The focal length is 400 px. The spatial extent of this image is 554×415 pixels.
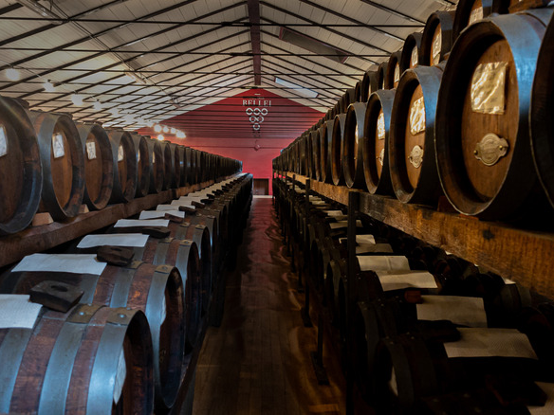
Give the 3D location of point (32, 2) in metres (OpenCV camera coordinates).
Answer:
(-4.97, -4.18, 8.06)

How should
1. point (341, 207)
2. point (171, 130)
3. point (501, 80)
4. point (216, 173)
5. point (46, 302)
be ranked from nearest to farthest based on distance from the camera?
point (501, 80)
point (46, 302)
point (341, 207)
point (216, 173)
point (171, 130)

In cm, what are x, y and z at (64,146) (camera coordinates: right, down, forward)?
(-120, -35, 225)

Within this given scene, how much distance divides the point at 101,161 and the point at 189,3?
32.8 ft

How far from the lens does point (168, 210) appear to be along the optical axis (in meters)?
3.33

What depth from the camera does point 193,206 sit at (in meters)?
4.12

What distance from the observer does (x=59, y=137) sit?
217 centimetres

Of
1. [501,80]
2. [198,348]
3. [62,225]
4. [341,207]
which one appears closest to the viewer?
[501,80]

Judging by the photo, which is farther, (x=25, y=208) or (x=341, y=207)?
(x=341, y=207)

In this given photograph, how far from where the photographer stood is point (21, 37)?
10.3 meters

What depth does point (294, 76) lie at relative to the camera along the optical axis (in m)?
18.4

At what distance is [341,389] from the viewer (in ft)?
10.7

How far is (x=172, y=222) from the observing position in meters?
3.03

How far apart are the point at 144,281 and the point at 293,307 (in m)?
3.52

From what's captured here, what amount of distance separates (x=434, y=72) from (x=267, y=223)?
36.0ft

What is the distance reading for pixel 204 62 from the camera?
1686 centimetres

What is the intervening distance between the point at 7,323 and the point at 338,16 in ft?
37.3

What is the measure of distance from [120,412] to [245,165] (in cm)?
2600

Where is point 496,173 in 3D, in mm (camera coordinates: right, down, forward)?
(544, -83, 979)

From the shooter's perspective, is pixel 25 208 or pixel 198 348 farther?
pixel 198 348

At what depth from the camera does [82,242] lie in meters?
2.08

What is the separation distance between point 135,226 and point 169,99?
19.9 metres

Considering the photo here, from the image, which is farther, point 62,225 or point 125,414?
point 62,225
